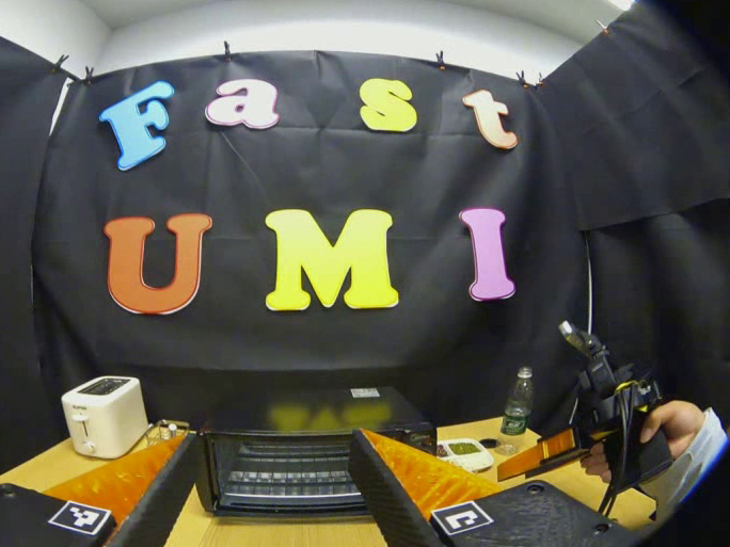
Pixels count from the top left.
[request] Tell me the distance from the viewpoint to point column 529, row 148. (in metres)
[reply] about 0.94 m
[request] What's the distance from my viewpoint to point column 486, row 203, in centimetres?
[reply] about 93 cm
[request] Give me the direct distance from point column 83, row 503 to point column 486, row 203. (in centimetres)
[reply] about 103 cm
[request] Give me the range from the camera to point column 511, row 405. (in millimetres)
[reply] about 568 mm
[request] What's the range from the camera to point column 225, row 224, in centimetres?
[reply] about 76 cm
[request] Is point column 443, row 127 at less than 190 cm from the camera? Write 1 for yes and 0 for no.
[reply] 1
